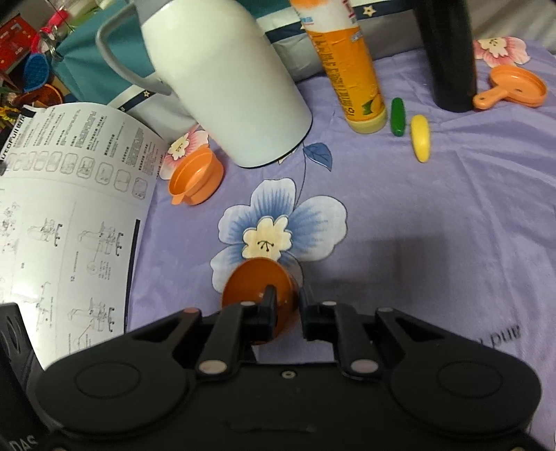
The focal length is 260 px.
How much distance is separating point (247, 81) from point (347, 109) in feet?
0.396

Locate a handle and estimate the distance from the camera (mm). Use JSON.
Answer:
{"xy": [491, 98], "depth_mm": 210}

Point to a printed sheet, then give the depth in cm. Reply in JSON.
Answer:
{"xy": [65, 222], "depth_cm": 32.0}

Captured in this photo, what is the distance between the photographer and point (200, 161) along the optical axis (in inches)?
16.27

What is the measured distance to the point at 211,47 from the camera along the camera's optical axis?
214 millimetres

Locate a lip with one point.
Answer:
[195, 176]

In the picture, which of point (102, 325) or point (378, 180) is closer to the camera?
point (378, 180)

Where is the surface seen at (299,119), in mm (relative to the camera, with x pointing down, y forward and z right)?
(-151, 332, 17)

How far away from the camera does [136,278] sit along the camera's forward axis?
36.4 centimetres

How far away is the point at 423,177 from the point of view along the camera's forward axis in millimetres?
238

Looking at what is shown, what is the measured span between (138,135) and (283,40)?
0.357 meters

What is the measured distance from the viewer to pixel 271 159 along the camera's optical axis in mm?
348

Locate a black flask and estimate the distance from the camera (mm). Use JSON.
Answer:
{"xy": [448, 52], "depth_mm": 190}

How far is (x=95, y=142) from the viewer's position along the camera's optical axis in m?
0.379

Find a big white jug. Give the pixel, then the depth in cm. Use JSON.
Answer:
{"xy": [222, 79], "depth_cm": 24.8}

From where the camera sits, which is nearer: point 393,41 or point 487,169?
point 487,169

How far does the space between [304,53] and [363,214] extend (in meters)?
0.261

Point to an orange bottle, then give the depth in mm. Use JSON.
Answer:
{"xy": [351, 65], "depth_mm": 219}

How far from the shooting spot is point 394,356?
65mm

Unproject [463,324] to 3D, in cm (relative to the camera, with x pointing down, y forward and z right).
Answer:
(7.6, 16.2, 14.1)

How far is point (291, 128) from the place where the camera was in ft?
1.079

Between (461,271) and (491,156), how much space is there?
13.6 cm

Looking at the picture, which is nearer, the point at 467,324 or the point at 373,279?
the point at 467,324
